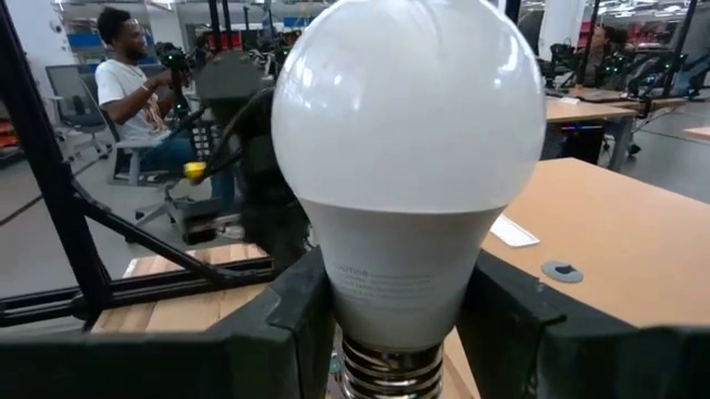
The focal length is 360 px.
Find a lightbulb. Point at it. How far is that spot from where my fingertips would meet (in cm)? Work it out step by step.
Where the fingertips would meet: pixel (389, 261), depth ≈ 10.9 cm
Lightbulb: pixel (407, 160), depth ≈ 6.2 cm
Forward = object depth − fingertip depth = 6.2 − 10.9 = -4.7 cm
Right of the fingertips ≈ -0.1 cm
Down from the fingertips ≈ -2.5 cm
Straight-line distance = √(forward² + right² + down²) = √((-4.7)² + (-0.1)² + (-2.5)²) = 5.3 cm
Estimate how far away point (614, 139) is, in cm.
307.3
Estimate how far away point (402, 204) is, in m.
0.063
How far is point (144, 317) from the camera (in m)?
0.664
